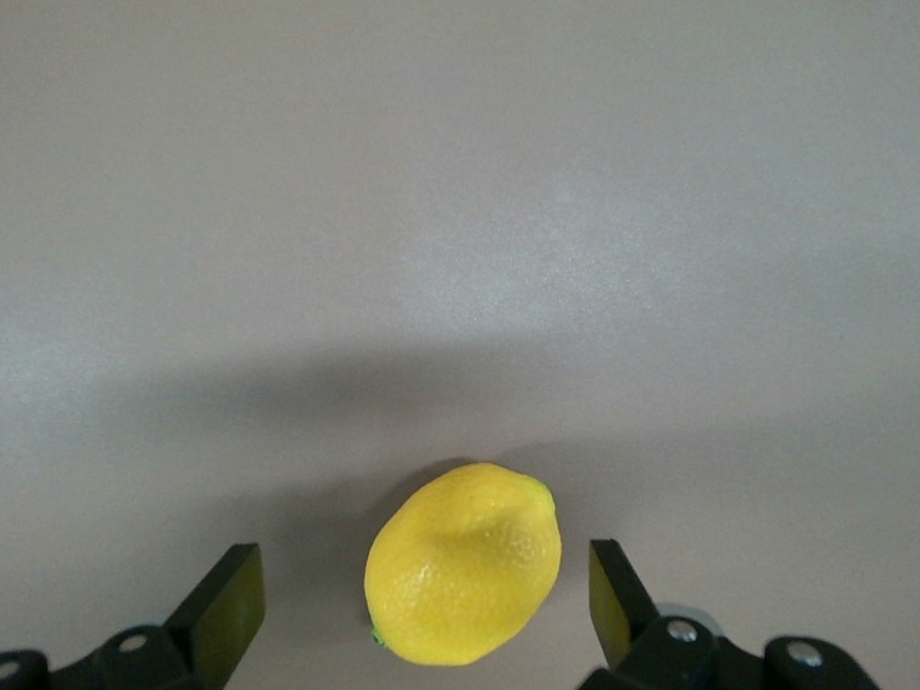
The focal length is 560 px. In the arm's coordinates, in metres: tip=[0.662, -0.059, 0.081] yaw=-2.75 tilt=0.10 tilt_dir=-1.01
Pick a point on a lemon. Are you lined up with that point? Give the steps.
Lemon: pixel (462, 571)
Where the gripper would land: (437, 498)
Gap right in the picture: about 0.010 m
Gap up in the picture: about -0.021 m
Picture right, in the arm's axes = (cos(yaw), sin(yaw)) = (cos(-2.75), sin(-2.75)) = (-0.924, -0.382)
Picture up, in the arm's axes = (-sin(yaw), cos(yaw)) = (0.382, -0.924)
Move = gap right * picture right + gap up * picture up = 0.010 * (-0.924, -0.382) + (-0.021) * (0.382, -0.924) = (-0.017, 0.016) m
Target = tip + move = (0.662, -0.059) + (-0.017, 0.016) = (0.645, -0.043) m
Length of the move = sqrt((-0.017)^2 + 0.016^2) = 0.023 m
Lined up (within 0.02 m)? 0.023 >= 0.02, so no
